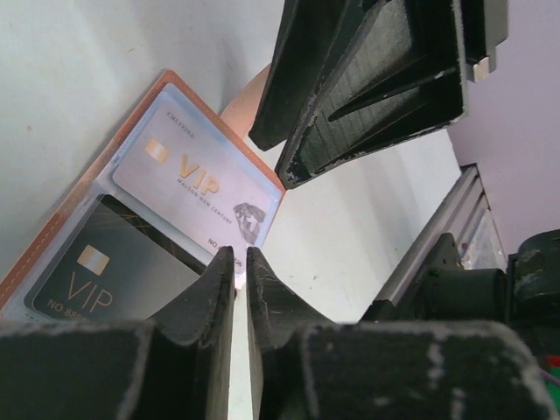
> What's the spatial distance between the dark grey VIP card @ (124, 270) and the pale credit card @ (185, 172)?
Roughly 60 mm.
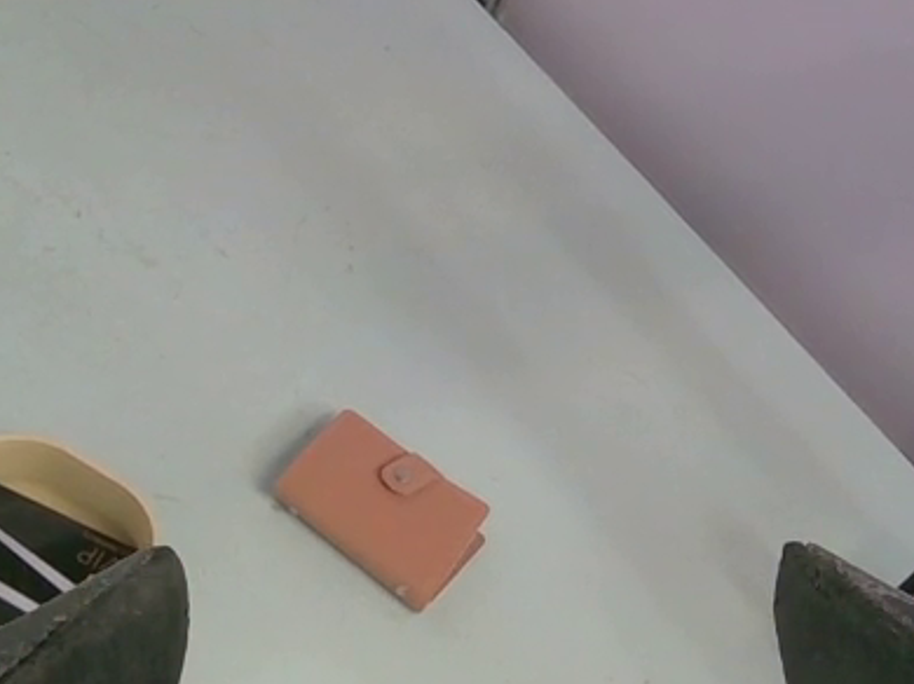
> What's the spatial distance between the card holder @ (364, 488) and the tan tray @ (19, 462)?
Roughly 176 mm.
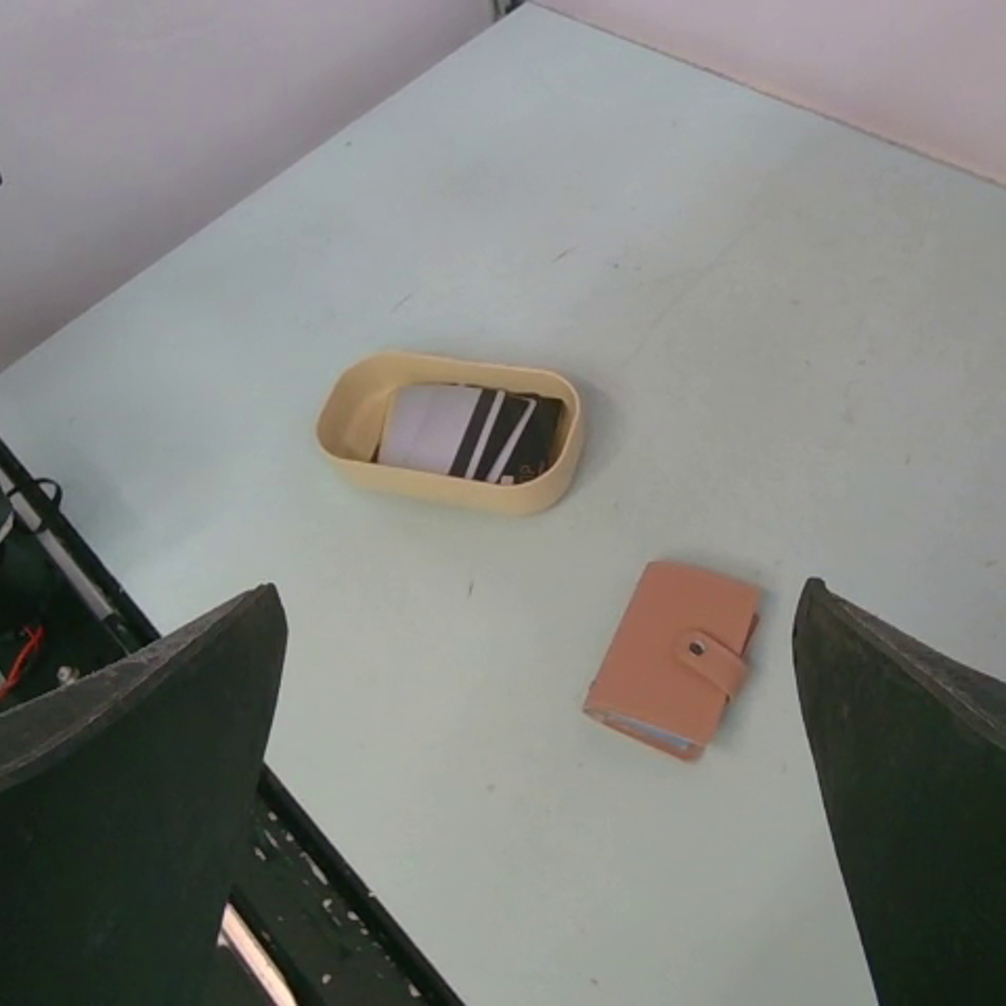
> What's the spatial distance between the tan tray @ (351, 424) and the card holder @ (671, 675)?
Roughly 307 mm.
